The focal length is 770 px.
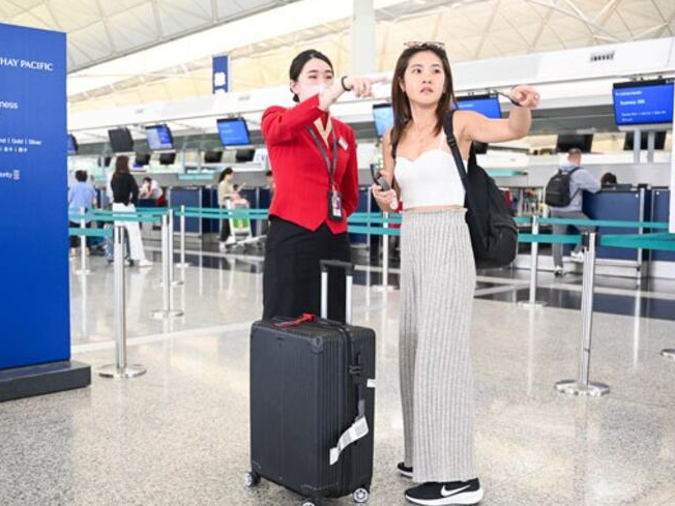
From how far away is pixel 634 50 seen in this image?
12.7m

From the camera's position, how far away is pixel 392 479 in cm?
336

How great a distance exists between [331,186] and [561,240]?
3076mm

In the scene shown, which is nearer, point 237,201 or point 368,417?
point 368,417

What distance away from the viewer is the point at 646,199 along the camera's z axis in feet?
40.7

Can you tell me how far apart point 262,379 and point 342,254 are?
69 centimetres

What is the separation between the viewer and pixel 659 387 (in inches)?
201

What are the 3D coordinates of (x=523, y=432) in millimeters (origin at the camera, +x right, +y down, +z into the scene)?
(983, 948, 4072)

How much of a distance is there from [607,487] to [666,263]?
9876mm

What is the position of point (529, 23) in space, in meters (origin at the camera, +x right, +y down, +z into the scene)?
(8.66, -10.37, 34.90)

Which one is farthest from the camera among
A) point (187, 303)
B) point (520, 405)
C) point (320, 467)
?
point (187, 303)

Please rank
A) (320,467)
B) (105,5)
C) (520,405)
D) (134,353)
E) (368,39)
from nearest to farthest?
(320,467), (520,405), (134,353), (368,39), (105,5)

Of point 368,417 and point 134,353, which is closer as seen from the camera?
point 368,417

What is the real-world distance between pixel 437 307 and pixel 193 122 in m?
19.3

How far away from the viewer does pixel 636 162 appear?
46.1 feet

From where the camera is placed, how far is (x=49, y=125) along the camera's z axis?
4784mm

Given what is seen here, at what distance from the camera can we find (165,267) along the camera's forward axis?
8.06 m

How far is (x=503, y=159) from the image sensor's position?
1839 cm

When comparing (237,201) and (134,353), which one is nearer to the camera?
(134,353)

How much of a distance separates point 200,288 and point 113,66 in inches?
1127

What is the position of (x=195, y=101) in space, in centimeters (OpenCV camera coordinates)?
(-367, -389, 1980)

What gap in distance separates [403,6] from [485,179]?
1045 inches

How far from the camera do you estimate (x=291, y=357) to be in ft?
9.61
